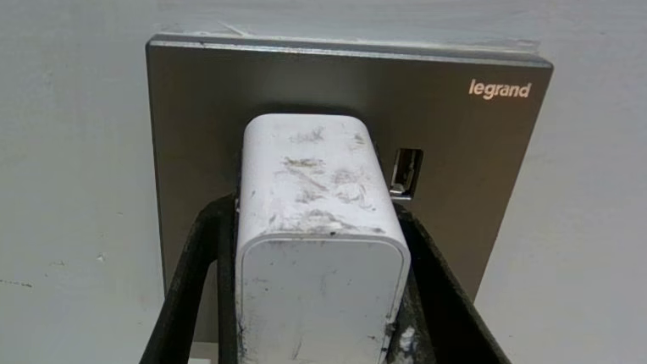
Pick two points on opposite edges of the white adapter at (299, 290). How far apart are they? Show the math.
True span ≈ 2.9 cm
Opposite edges: (236, 288), (403, 294)
Span in pixels = sqrt((403 - 236)^2 + (294 - 288)^2) = 167 px
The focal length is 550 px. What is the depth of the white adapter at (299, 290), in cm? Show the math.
Distance from the camera = focal length * true span / span in pixels = 550 * 2.9 / 167 = 9.6 cm
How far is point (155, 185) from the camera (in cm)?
15.5
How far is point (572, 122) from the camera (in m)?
0.13
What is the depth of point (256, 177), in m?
0.10
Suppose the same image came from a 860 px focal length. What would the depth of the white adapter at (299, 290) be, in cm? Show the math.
Distance from the camera = focal length * true span / span in pixels = 860 * 2.9 / 167 = 14.9 cm
